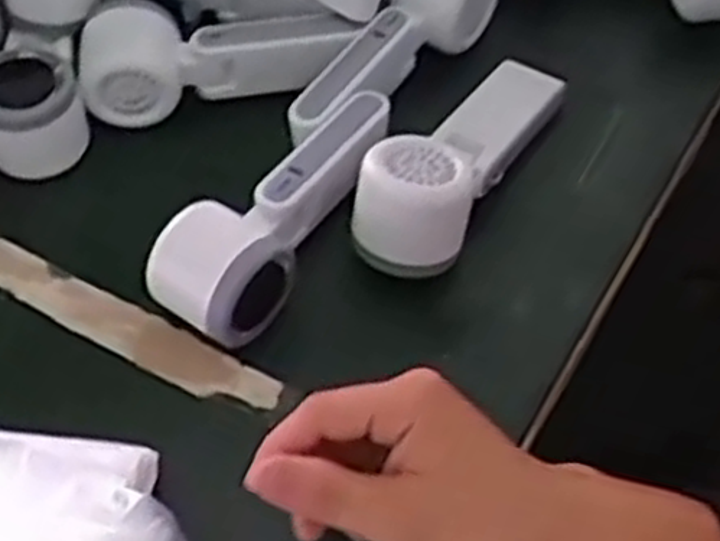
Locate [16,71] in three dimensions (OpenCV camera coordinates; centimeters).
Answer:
(-18.9, -10.9, 59.5)

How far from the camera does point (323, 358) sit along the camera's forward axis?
1.972 ft

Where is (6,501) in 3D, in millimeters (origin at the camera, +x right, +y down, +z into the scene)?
(-143, 94, 440)

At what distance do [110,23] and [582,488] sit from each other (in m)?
0.377

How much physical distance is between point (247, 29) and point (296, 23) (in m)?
0.029

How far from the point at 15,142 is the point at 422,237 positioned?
9.23 inches

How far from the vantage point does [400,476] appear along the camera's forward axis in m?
0.420

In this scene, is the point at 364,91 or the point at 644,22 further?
the point at 644,22

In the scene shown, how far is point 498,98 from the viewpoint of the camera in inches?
24.69

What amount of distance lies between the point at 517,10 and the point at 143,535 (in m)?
0.419

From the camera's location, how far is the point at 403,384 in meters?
0.438

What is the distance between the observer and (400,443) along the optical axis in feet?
1.383

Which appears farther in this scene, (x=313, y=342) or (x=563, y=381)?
(x=313, y=342)

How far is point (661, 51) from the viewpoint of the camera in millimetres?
668

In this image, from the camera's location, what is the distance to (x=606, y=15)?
2.249 feet

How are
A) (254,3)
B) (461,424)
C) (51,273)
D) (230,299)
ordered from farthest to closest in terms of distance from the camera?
1. (254,3)
2. (51,273)
3. (230,299)
4. (461,424)

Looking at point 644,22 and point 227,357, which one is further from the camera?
point 644,22

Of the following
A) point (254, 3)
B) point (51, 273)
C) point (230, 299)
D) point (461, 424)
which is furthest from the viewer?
point (254, 3)

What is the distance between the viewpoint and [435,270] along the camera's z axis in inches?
21.98

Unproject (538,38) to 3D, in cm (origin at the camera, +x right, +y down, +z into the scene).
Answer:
(10.7, -13.9, 65.6)

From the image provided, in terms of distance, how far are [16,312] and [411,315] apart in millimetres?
210

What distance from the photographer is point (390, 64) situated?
0.634 m
